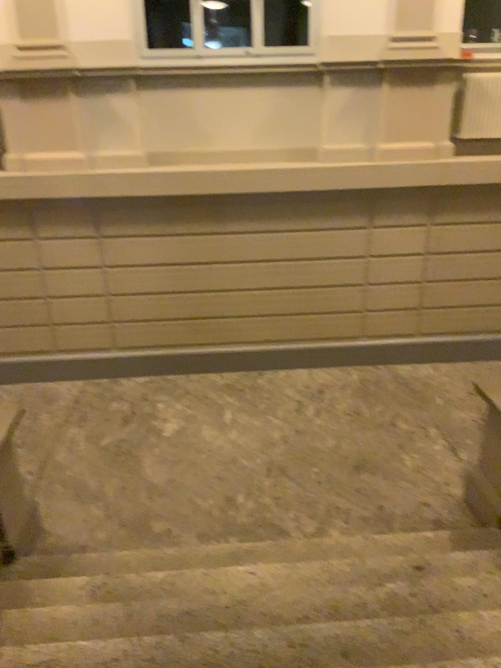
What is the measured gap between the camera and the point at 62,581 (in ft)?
10.5

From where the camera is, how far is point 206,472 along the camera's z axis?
4.57 metres

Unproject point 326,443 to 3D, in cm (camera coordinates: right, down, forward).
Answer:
(68, 104, 492)

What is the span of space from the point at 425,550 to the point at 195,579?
4.75 ft

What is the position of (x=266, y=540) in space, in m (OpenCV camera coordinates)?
(0.11, 1.43, 3.71)

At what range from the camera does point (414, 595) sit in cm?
286

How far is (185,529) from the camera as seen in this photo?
3893 mm

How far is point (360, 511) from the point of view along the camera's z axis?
4055 millimetres

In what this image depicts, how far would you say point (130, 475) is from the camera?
456cm

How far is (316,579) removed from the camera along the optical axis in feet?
10.1

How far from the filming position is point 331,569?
3.22m

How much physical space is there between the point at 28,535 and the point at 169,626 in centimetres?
143

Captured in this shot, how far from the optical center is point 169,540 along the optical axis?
3764mm

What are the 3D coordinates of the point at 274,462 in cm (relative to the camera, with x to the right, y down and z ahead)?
(21, 115, 470)
